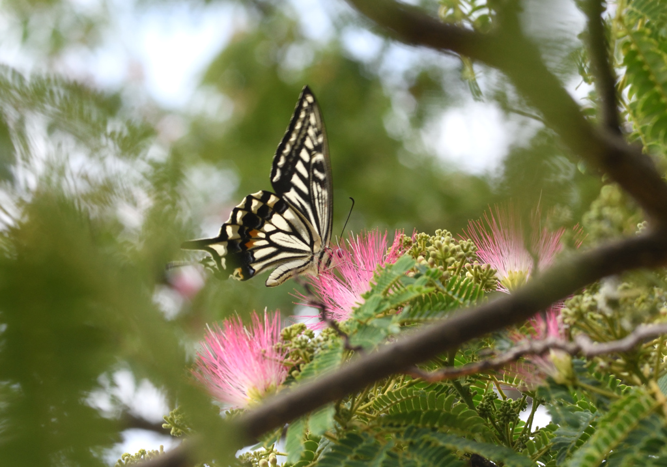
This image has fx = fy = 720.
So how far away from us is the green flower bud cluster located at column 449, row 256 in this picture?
21cm, roughly.
